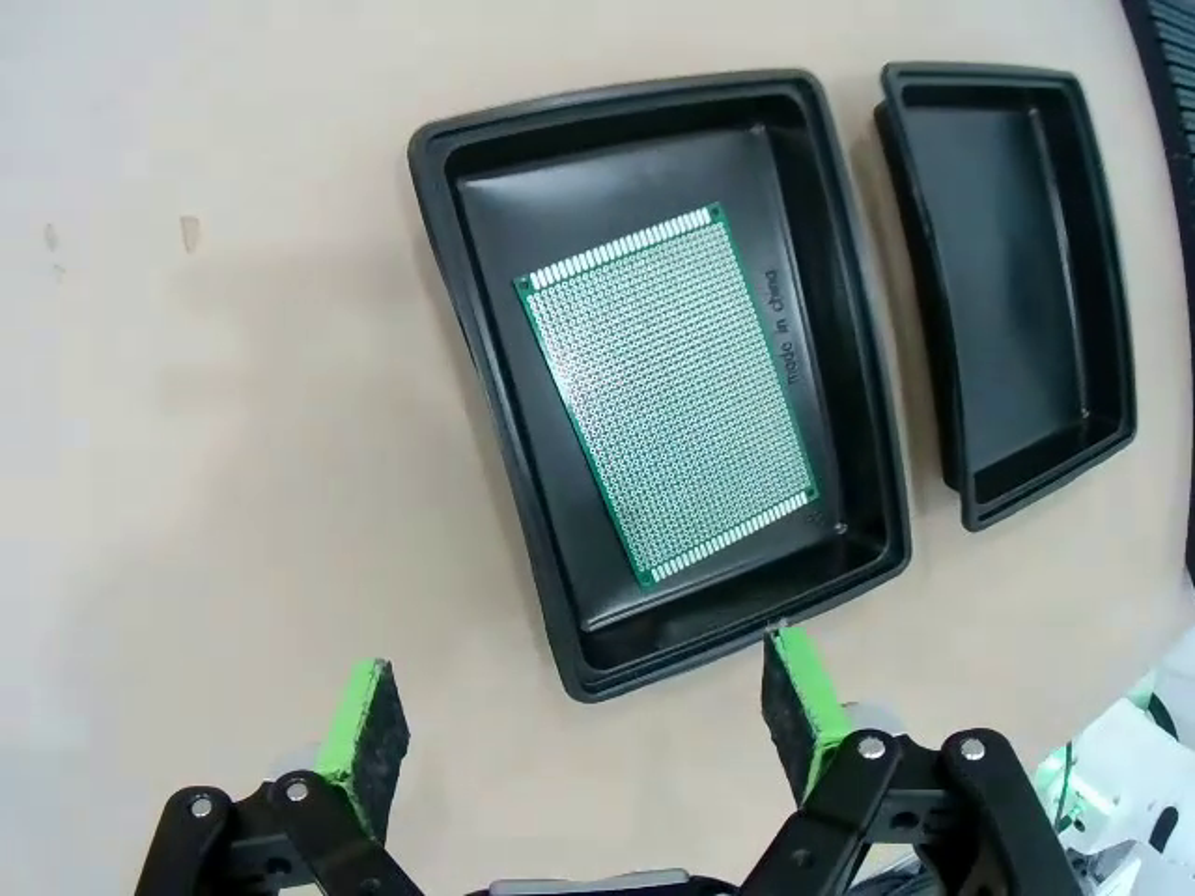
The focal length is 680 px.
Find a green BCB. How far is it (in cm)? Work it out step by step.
Position in the image: (671, 391)
Edges: (615, 241), (733, 542)
Size in the image = sqrt((733 - 615)^2 + (542 - 241)^2) = 323 px
Real size: about 11.8 cm
Distance = focal length * real size / size in the image = 680 * 11.8 / 323 = 24.8 cm
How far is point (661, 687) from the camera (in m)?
0.256
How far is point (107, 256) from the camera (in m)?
0.179
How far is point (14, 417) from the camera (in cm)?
17.7
